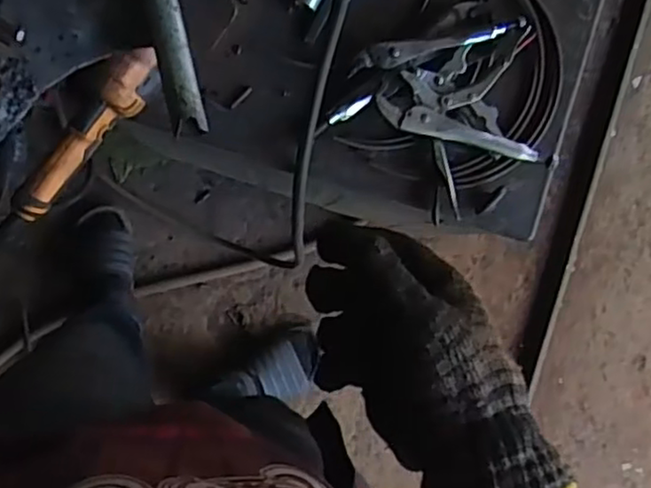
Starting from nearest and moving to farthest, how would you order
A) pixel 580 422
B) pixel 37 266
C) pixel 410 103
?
pixel 410 103 → pixel 37 266 → pixel 580 422

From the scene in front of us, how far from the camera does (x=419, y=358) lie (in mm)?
356

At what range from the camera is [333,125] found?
0.70m

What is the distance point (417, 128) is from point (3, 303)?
0.81m

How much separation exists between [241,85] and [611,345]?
36.40 inches

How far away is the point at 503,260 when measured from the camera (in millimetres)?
1244

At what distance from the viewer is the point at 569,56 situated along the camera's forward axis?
724 millimetres

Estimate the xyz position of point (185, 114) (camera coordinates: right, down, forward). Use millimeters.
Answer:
(-71, -66, 353)

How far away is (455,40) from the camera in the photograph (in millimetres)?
684

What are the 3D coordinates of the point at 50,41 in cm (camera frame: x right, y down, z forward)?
(-14.5, -10.6, 36.4)

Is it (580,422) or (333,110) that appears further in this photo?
(580,422)

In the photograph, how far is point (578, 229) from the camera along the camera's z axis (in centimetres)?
124.6

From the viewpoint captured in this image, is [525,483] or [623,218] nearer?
[525,483]

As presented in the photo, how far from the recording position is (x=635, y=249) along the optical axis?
130.6 cm

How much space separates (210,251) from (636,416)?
0.85 m

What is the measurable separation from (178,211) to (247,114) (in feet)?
1.79

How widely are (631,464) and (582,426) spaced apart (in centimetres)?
12.9

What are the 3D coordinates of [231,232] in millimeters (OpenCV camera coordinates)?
(-164, -19, 1216)

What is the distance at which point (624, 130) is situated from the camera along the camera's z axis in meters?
1.30

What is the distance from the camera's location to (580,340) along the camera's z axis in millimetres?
1283

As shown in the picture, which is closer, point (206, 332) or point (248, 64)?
point (248, 64)

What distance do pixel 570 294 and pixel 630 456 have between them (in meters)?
0.33

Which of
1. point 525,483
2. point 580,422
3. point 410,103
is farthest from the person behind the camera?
point 580,422
